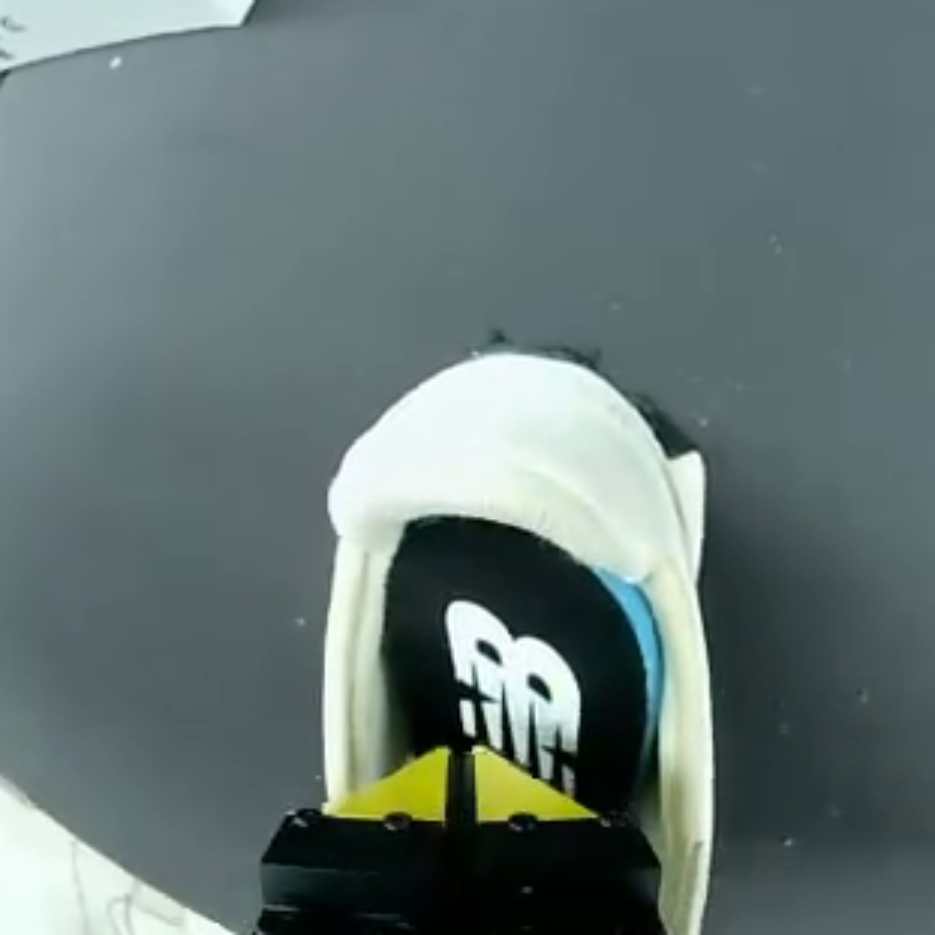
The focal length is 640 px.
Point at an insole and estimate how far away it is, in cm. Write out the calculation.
Position in the image: (509, 644)
Edge pixels: (386, 616), (650, 698)
Size in pixels = √((650 - 386)² + (698 - 616)²) = 276 px
Actual size ≈ 5.4 cm
Depth = focal length × actual size / size in pixels = 640 × 5.4 / 276 = 12.5 cm
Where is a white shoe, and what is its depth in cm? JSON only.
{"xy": [569, 665], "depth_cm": 11.4}
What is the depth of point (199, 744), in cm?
22.8
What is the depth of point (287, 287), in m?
0.207
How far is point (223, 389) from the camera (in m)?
0.214
